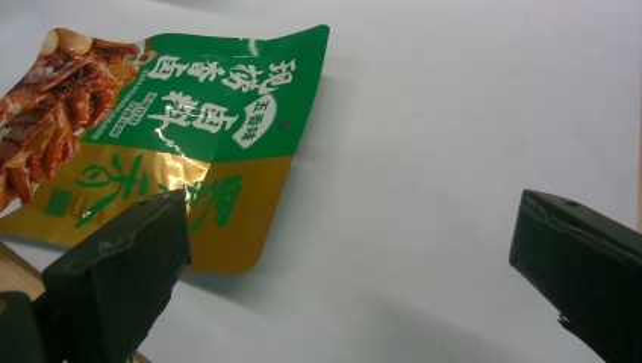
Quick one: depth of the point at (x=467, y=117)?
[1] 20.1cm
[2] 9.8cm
1

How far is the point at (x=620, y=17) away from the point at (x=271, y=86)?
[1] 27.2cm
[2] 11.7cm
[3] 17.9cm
1

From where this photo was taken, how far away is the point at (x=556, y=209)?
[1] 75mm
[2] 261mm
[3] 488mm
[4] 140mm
1

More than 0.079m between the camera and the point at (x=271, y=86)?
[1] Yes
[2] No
1

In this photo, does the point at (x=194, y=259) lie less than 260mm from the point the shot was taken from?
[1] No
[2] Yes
2

